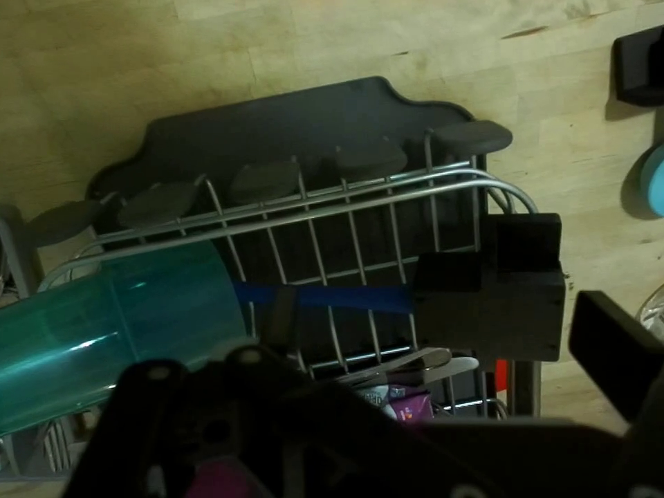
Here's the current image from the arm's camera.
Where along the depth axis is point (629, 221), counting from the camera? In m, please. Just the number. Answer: 0.460
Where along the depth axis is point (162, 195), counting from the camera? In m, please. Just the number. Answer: 0.309
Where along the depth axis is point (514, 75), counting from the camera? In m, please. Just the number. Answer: 0.381
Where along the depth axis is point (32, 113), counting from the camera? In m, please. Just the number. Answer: 0.371
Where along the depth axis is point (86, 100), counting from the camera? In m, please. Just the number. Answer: 0.369
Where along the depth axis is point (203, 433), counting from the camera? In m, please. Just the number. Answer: 0.113
